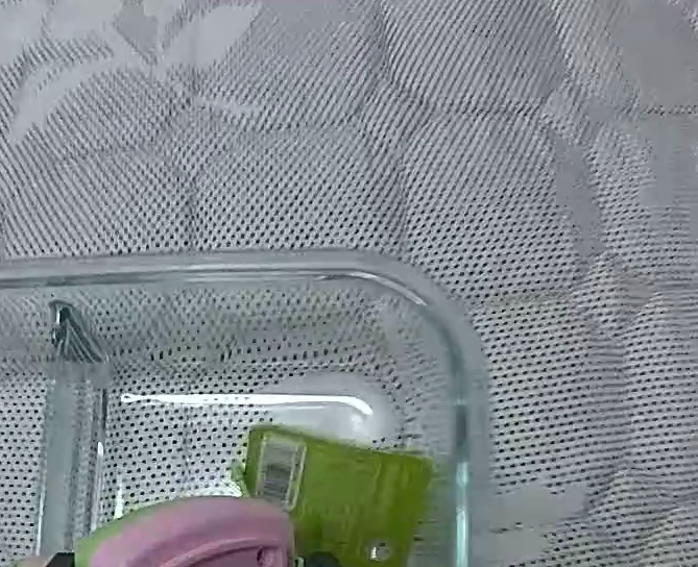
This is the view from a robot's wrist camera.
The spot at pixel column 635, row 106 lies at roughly 30 cm from the camera.
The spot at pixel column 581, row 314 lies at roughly 26 cm from the camera.
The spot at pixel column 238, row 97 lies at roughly 29 cm from the camera.
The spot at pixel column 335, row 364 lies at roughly 26 cm from the camera.
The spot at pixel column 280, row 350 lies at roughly 26 cm from the camera.
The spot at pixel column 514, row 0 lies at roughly 32 cm from the camera.
